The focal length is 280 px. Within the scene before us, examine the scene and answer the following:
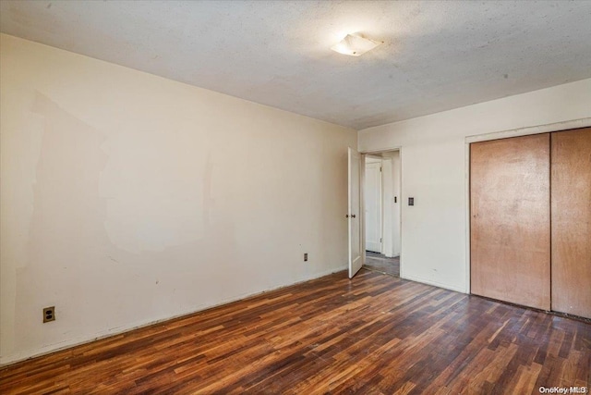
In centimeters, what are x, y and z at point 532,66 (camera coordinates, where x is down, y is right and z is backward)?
(-118, 213, -254)

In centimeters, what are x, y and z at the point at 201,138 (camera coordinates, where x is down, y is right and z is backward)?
(-65, -103, -311)

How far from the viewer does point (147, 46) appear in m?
2.24

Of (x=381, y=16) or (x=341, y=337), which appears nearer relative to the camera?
(x=381, y=16)

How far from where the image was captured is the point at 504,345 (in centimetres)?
238

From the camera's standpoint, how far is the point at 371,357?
7.22 feet

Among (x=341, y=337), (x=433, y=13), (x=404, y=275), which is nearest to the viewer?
(x=433, y=13)

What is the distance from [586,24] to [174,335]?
13.0ft

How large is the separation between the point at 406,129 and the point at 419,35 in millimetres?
2387

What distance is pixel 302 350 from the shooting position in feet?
7.57

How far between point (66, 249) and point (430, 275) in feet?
14.0

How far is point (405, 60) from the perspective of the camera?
2.44m

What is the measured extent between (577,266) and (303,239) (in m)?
3.08

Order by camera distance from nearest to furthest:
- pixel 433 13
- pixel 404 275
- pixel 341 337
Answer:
pixel 433 13
pixel 341 337
pixel 404 275

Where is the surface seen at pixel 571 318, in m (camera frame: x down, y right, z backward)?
(1.25, 2.84, -2.91)

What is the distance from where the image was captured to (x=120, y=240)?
8.48 feet

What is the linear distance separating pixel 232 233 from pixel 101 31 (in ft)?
7.21

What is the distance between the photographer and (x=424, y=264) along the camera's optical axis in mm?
4117

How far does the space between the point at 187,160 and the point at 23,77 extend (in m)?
1.37

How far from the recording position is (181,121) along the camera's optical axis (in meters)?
2.96

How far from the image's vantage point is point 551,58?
2402mm

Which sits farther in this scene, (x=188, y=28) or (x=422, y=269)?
(x=422, y=269)

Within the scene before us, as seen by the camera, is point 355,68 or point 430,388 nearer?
point 430,388
